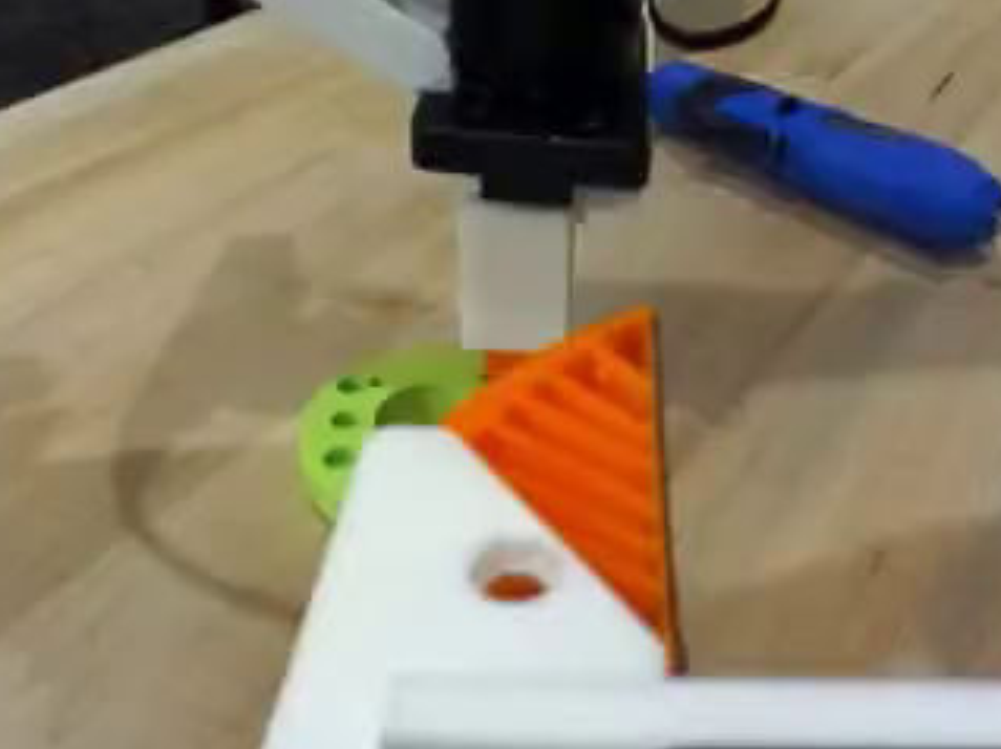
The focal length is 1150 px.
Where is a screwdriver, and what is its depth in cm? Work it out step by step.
Pixel: (886, 177)
Endpoints: (825, 207), (863, 121)
Apparent span = sqrt((863 - 825)^2 + (207 - 121)^2) = 94 px
Actual span ≈ 4.4 cm
Distance = focal length * actual span / apparent span = 1150 * 4.4 / 94 = 53.8 cm
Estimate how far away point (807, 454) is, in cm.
41.4
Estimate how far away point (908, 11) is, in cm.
78.9
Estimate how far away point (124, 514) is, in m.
0.380
